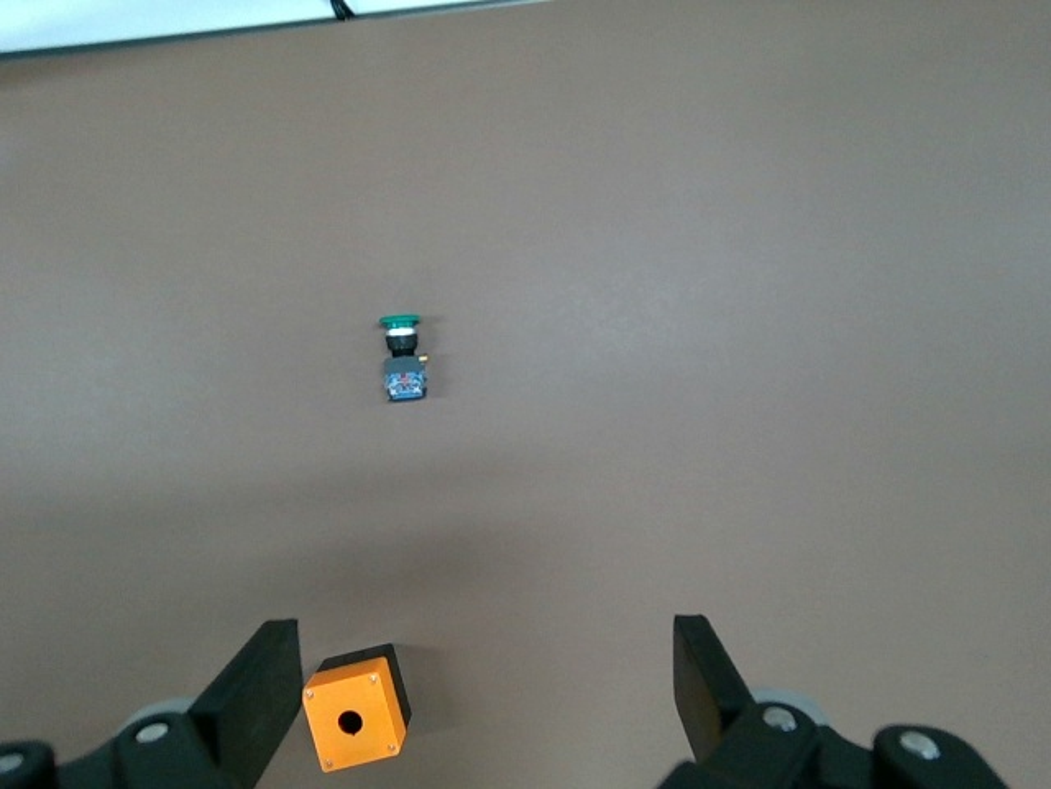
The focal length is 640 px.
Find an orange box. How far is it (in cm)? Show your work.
Pixel: (355, 702)
Endpoints: (307, 720), (406, 696)
Size in the image = sqrt((406 - 307)**2 + (720 - 696)**2) = 102 px
Real size ~ 9.0 cm
Depth = focal length * real size / size in the image = 640 * 9.0 / 102 = 56.5 cm
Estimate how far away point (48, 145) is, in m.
0.602
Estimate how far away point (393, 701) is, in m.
0.581
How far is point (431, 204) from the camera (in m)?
0.605
